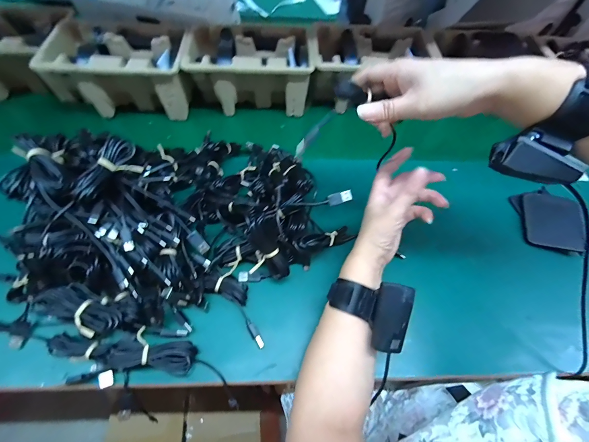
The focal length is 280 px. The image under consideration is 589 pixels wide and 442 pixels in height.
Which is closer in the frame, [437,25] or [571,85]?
[571,85]

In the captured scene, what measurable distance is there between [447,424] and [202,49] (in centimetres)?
66.6

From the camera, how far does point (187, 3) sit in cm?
57.1

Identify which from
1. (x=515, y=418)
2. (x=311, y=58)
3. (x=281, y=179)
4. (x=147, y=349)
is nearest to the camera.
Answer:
(x=515, y=418)

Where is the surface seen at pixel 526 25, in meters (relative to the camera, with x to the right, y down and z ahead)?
(0.559, -0.472, 0.676)

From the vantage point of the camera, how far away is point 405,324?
285 millimetres

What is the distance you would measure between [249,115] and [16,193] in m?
0.383

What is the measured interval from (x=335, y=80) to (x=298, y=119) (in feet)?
0.336

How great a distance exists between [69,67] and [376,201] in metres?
0.524

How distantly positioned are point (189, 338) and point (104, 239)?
0.154 meters

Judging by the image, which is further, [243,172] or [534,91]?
[243,172]

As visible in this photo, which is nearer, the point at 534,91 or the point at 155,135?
the point at 534,91

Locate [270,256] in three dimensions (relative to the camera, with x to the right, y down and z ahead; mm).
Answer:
(-31, 46, 360)

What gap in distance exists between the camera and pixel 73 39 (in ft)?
1.674

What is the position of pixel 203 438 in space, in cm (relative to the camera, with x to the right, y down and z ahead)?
(-23.1, 55.2, 71.0)

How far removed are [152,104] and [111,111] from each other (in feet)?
0.238

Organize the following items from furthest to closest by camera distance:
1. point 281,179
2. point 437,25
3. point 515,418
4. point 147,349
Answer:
point 437,25
point 281,179
point 147,349
point 515,418

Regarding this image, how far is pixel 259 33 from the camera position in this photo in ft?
1.768

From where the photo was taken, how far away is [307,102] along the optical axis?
1.887ft

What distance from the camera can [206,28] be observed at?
528 mm

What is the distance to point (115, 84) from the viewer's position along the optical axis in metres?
0.494

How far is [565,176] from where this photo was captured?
25.2cm

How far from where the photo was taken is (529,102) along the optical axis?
0.231 m
